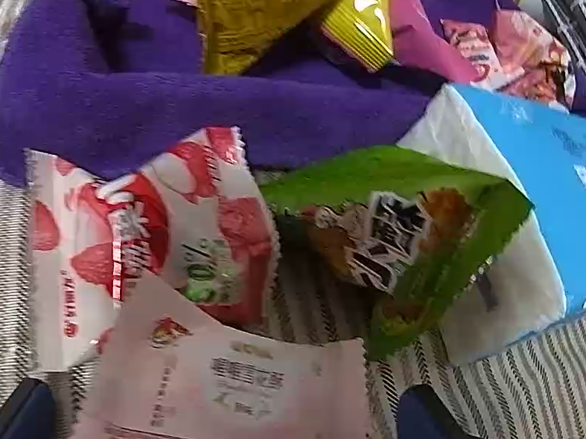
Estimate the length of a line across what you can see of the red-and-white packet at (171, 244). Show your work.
Actual size ≈ 6.9 cm
Edges: (32, 263), (275, 230)
Size in the image = √((275 - 32)² + (263 - 230)²) = 245 px
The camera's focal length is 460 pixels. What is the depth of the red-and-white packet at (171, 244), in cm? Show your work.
Depth = focal length · actual size / size in the image = 460 · 6.9 / 245 = 13.0 cm
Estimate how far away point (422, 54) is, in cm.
17.7
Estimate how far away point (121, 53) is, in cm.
17.1
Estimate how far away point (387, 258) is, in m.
0.117
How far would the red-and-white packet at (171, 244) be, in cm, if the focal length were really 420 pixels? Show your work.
Depth = focal length · actual size / size in the image = 420 · 6.9 / 245 = 11.8 cm
